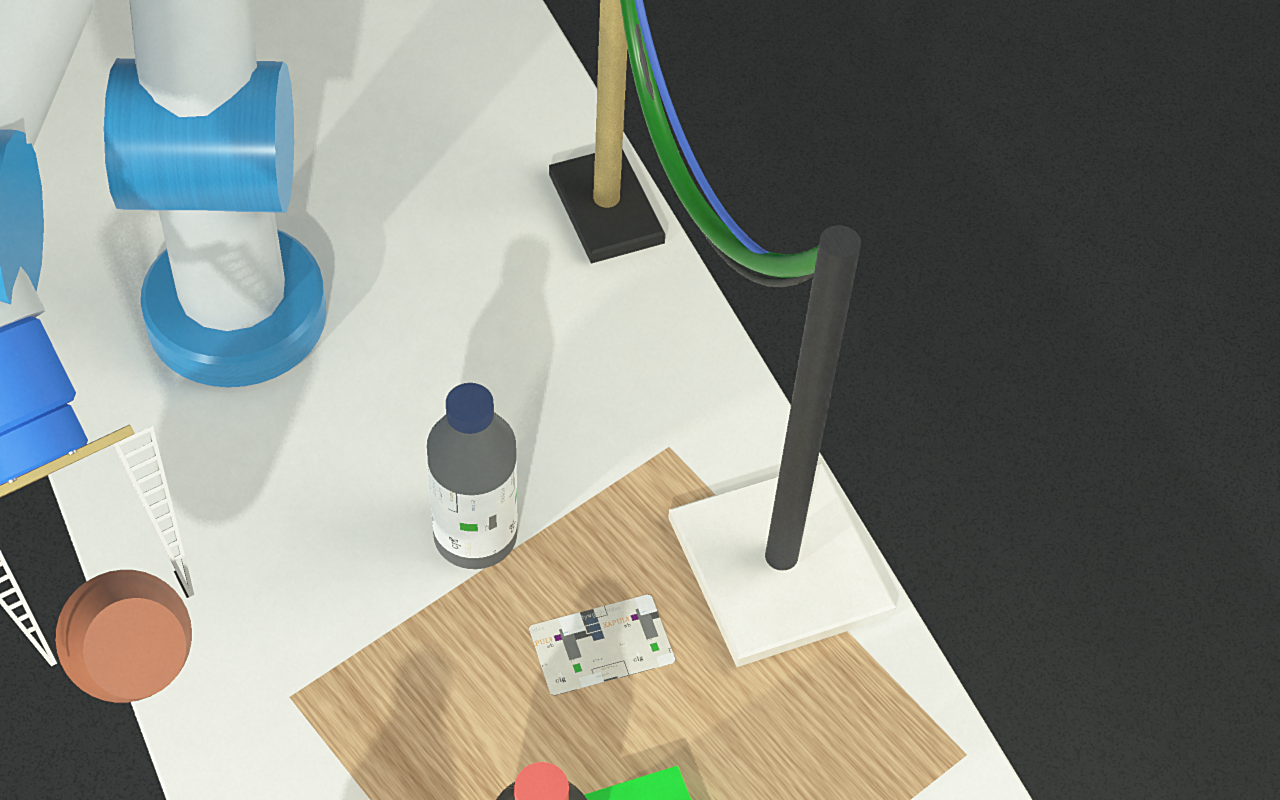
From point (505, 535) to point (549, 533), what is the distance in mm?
45

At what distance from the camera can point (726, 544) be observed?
4.663ft

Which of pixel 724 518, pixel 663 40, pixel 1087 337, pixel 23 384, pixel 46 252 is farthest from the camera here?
pixel 663 40

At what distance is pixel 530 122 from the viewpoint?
1.66 meters

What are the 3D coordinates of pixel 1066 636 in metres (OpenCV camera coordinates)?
(0.461, 0.256, 2.271)

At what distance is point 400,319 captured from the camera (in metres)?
1.54

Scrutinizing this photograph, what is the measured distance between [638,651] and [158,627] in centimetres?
38.5

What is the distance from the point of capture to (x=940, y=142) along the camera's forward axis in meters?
2.68

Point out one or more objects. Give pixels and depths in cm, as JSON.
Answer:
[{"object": "card", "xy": [601, 644], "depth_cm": 138.9}]

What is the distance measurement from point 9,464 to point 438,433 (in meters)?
0.31

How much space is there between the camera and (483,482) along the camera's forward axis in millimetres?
1334

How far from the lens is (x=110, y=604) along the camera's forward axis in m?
1.09

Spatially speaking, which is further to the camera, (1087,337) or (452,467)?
(1087,337)

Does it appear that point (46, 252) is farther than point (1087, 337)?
No

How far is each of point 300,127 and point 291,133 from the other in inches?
9.37

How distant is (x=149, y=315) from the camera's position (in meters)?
1.49

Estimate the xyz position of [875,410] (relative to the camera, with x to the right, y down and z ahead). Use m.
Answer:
(0.273, 0.012, 2.433)

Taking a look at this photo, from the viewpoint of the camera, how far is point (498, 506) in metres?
1.37
